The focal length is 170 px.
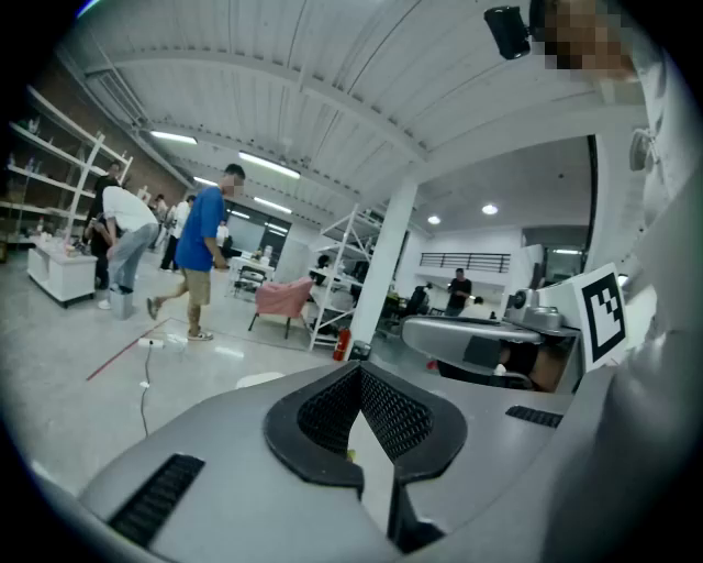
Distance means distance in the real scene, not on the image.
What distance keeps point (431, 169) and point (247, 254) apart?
20.068 ft

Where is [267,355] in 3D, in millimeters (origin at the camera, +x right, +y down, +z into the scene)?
(-916, 767, 1508)

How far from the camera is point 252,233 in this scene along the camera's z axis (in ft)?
17.83

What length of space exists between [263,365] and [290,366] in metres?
0.27

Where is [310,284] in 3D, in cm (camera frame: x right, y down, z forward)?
(-62.1, 4.0, 218.2)

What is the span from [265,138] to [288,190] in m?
2.09

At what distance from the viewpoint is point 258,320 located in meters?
2.25

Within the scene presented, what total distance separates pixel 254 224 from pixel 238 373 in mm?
5907

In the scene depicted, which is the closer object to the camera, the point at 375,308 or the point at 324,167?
the point at 375,308

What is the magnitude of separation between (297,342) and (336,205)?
378.1cm

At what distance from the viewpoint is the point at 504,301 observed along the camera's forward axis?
83.47 inches

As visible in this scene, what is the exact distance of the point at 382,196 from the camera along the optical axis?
2664mm

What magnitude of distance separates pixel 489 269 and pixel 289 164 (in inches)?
295.24

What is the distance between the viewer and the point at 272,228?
5.60m

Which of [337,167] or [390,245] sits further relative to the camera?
[337,167]

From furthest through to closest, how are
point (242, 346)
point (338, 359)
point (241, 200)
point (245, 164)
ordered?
point (241, 200), point (245, 164), point (338, 359), point (242, 346)

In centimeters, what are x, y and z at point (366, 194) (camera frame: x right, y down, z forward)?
(19.8, -178.9, 317.4)

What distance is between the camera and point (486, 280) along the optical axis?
5.74 metres

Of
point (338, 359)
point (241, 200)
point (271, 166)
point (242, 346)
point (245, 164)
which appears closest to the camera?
point (242, 346)

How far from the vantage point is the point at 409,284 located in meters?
7.76

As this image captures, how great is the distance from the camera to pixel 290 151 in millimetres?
2419

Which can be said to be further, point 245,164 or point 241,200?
point 241,200

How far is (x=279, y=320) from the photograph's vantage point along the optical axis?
8.420ft
